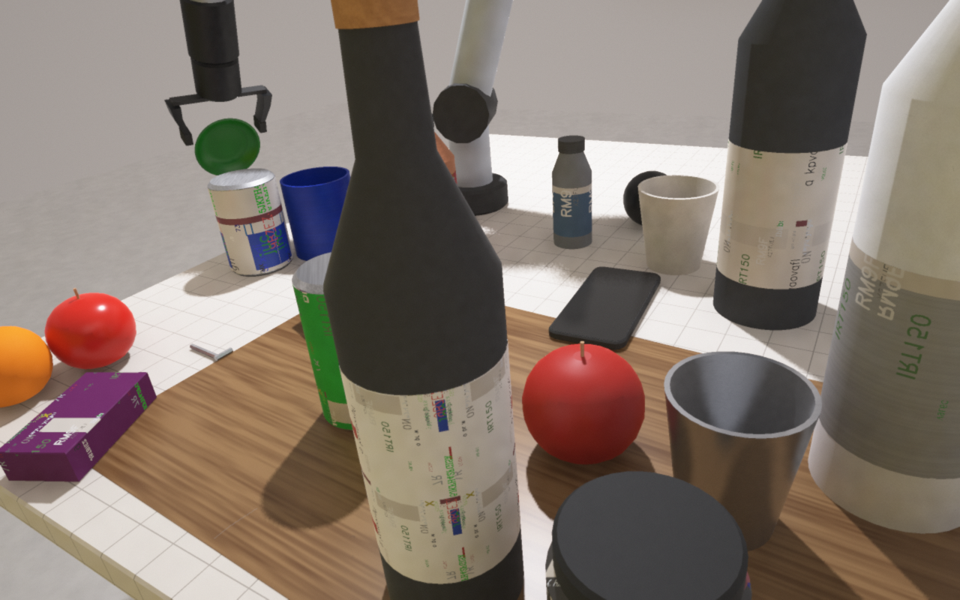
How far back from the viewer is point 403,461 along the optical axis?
274 millimetres

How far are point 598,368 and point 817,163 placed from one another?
251mm

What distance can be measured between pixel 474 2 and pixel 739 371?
1.905 feet

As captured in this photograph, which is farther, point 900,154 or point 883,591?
point 883,591

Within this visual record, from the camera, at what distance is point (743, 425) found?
38.2 cm

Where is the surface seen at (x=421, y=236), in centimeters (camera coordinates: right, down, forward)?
(-2.2, -2.4, 23.9)

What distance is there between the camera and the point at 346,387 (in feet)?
0.91

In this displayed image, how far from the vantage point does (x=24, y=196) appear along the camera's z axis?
418.4 centimetres

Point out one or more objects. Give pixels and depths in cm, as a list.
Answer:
- bottle (421, 332): 24.4 cm
- can (251, 221): 71.8 cm

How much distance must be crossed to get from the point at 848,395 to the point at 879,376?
2.5 cm

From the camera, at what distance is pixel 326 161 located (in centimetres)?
435.9

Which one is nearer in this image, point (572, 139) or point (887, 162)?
point (887, 162)

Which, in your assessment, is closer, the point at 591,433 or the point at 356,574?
the point at 356,574

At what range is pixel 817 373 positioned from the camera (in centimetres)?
49.8

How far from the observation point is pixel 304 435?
48.0 cm

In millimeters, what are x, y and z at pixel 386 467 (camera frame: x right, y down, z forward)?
(-41, 73, 280)

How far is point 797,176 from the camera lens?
494 mm

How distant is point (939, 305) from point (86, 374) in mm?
590
